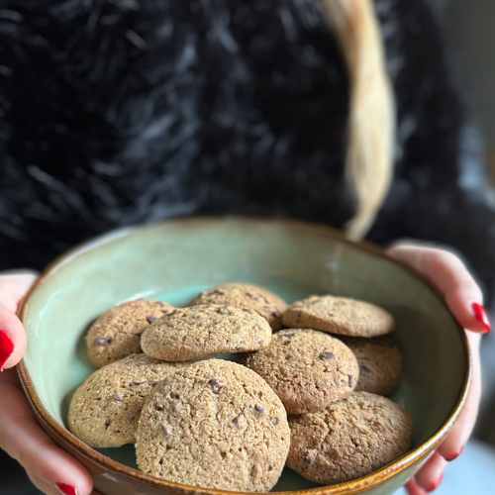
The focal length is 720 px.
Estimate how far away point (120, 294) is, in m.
0.40
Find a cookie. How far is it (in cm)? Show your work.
Location: (215, 429)
Endpoints: (140, 421), (288, 437)
Span in pixels = sqrt((288 - 140)**2 + (437 - 421)**2) = 149 px
Real span ~ 6.2 cm
Distance = focal length * real span / span in pixels = 720 * 6.2 / 149 = 30.0 cm
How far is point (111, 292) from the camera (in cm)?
39.5
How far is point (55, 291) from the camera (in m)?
0.36
